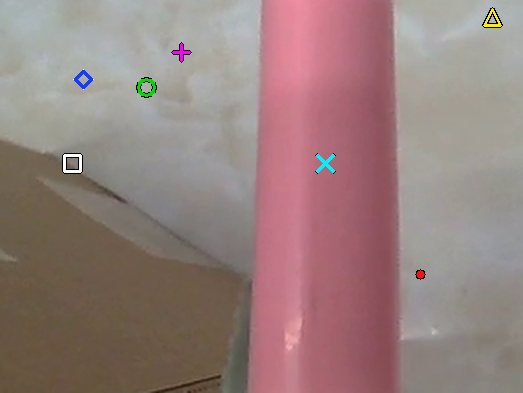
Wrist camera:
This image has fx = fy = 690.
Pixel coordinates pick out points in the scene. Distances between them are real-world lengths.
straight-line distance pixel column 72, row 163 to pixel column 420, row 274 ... 5.0 in
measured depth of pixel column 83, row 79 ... 9.9 in
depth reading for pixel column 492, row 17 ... 8.3 in
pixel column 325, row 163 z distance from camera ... 2.4 in
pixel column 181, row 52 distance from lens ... 9.5 in
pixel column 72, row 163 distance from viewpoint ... 9.7 in
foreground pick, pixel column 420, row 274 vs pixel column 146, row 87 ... Pixel column 420, row 274
